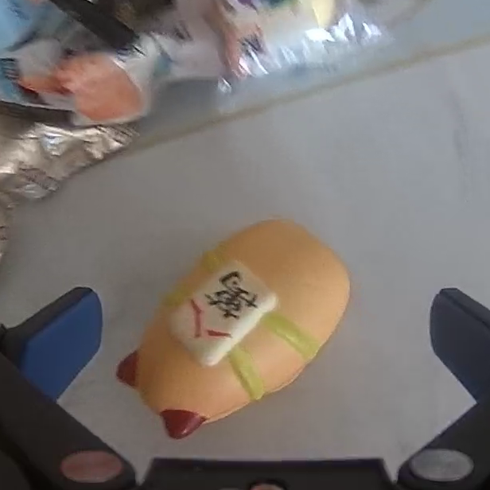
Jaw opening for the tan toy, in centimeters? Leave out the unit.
5
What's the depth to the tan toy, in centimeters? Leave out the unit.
16
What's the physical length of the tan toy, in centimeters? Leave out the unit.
7
